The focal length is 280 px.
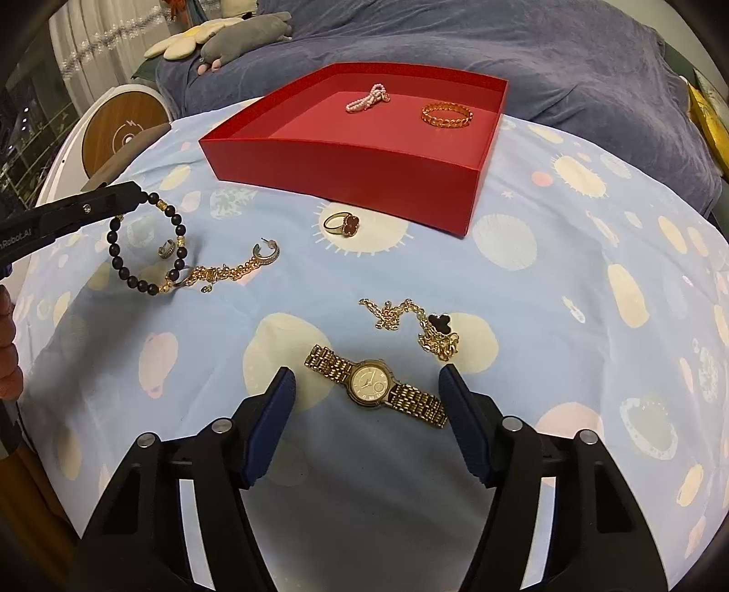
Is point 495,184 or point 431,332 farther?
point 495,184

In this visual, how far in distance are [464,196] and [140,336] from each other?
22.6 centimetres

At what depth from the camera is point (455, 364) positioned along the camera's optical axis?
0.127 meters

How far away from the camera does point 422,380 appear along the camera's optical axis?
12.5 centimetres

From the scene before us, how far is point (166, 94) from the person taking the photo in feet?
2.451

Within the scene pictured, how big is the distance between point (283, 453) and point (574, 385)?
0.149 m

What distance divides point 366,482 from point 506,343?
0.312 ft

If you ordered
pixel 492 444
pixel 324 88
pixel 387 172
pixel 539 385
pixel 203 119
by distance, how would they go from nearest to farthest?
pixel 492 444 → pixel 539 385 → pixel 387 172 → pixel 324 88 → pixel 203 119

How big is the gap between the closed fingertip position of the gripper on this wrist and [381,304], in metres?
0.038

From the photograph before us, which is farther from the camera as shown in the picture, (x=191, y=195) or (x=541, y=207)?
(x=191, y=195)

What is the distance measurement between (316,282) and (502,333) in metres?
0.106

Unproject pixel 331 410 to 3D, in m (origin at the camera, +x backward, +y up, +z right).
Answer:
(-0.120, -0.052, -0.015)

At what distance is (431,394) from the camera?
0.121 meters

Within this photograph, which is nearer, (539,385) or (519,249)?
(539,385)

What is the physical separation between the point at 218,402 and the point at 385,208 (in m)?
0.152

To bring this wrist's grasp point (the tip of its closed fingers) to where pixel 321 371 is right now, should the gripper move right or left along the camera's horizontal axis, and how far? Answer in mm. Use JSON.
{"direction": "left", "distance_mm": 22}

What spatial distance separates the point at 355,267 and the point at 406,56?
0.739m

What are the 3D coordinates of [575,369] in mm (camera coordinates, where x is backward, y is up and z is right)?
(-115, -39, 113)

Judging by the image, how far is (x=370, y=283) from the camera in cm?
15.5

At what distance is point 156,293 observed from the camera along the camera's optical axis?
15.6cm

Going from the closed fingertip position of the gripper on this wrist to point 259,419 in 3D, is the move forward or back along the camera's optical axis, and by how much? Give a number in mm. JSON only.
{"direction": "back", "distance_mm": 50}

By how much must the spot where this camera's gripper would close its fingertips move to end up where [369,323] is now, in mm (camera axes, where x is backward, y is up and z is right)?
(-13, 22, 1)

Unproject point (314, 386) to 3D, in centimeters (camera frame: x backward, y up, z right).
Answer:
(-12.7, -4.3, -2.4)

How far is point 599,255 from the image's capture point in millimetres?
147

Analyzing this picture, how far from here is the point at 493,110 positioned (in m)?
0.260

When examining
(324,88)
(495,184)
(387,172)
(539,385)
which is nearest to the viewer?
(539,385)

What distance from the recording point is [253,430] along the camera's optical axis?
0.073 meters
